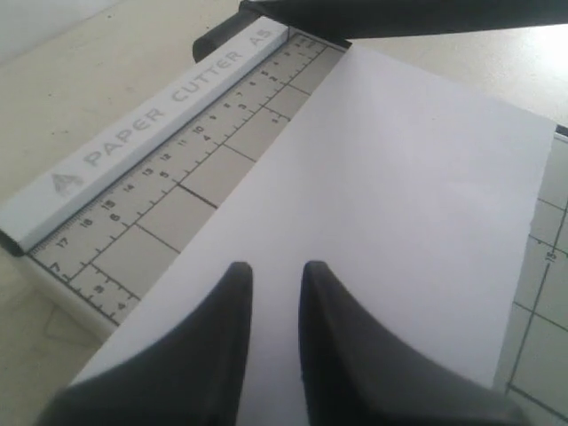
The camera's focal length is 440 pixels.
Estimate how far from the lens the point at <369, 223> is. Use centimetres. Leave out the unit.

16

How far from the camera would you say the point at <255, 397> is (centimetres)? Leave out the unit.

12

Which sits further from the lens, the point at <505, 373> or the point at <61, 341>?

point at <61, 341>

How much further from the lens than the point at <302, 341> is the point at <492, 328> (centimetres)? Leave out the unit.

3

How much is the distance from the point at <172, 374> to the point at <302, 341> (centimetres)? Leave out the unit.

5

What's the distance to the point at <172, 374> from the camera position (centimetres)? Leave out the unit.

6

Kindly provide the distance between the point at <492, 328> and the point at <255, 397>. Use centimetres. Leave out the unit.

8

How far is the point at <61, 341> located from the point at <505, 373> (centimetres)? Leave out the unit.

15

